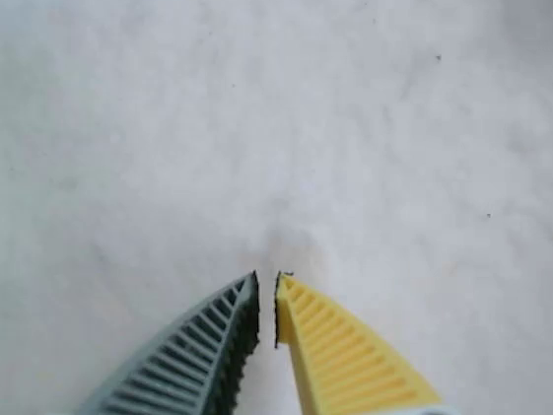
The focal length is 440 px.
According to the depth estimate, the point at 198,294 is 0.172 m from the camera.
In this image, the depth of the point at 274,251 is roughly 0.172 m.
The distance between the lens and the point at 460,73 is 0.173 m.
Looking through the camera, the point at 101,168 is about 0.178 m away.
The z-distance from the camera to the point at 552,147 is 0.168 m.
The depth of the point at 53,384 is 0.172 m.
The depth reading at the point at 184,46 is 0.180 m.
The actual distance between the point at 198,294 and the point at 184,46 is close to 0.099 m.
